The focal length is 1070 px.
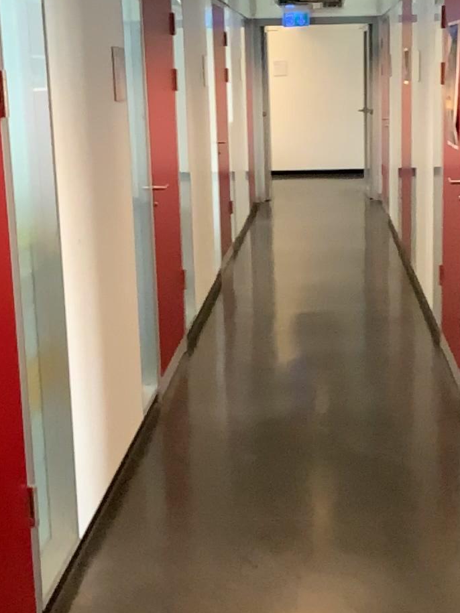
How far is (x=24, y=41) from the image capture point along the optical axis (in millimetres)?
3114

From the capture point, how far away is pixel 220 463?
14.6 ft

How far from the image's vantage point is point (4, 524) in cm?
285

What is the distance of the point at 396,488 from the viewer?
4.13 m

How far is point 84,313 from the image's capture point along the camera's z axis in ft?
12.1

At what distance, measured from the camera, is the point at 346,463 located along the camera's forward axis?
4.40 metres

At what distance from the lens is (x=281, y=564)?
355 centimetres

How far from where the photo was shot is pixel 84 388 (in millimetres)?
3683

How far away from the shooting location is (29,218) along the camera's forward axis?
10.1 ft
